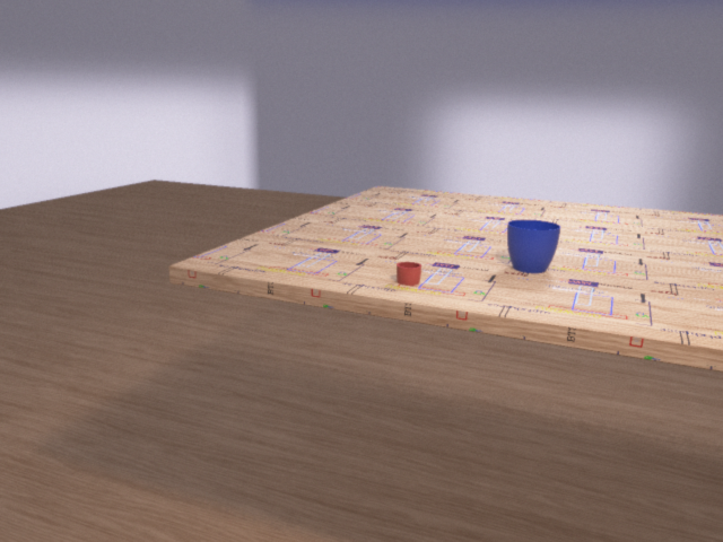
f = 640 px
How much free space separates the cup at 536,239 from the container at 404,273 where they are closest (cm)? 16 cm
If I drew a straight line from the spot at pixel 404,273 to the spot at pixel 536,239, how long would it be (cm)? 22 cm
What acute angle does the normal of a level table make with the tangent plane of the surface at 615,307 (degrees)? 90°
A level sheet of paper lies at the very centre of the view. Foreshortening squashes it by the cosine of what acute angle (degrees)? 74°
